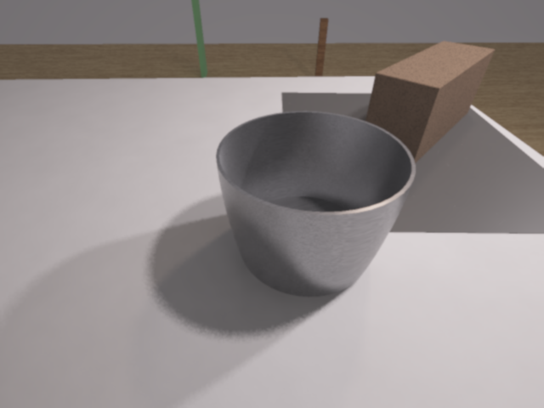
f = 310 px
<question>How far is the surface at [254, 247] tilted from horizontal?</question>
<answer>around 83°</answer>
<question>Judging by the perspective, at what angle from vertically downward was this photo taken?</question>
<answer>around 50°</answer>
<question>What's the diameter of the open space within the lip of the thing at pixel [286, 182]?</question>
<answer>around 0.156 m</answer>
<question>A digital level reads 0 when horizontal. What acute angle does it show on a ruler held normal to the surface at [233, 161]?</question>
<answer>around 4°</answer>
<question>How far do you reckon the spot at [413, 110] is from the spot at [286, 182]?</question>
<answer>around 0.198 m</answer>
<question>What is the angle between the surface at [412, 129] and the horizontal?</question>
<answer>around 90°</answer>
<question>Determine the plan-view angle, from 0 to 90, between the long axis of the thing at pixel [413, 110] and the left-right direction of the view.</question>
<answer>around 48°</answer>
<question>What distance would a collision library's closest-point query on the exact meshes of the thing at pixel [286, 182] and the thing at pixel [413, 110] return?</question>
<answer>around 0.140 m</answer>
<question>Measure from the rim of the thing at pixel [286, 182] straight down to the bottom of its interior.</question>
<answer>around 0.101 m</answer>
